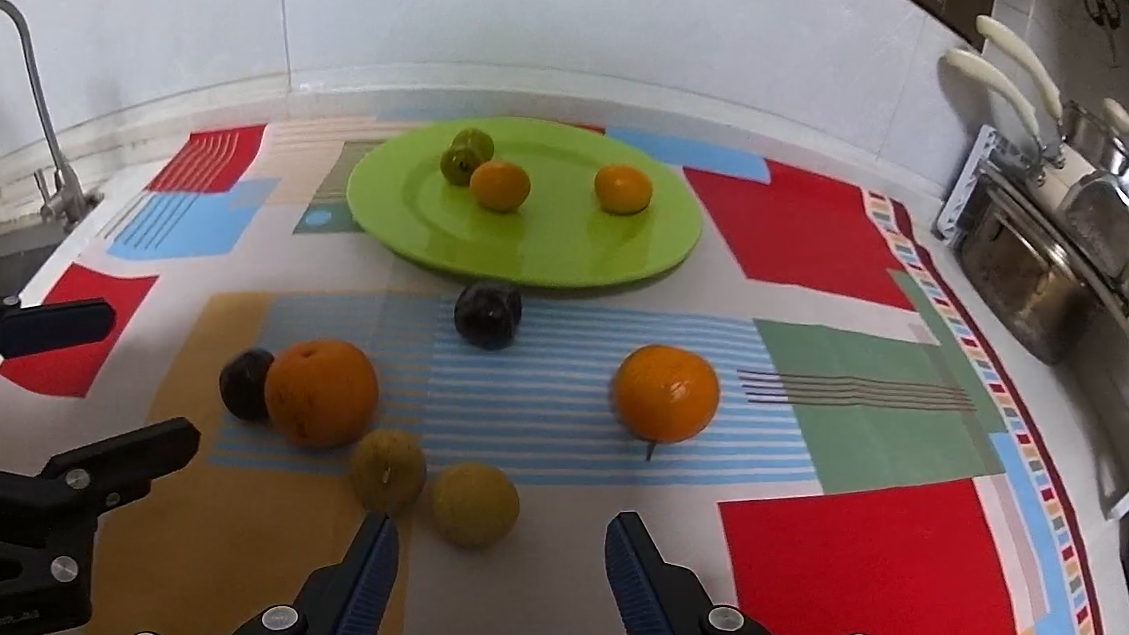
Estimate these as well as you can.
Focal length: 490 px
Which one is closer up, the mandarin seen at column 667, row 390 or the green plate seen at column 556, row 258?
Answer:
the mandarin
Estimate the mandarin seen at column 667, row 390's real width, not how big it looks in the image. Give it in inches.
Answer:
1.6 inches
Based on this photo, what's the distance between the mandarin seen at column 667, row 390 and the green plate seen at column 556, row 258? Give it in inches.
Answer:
4.4 inches
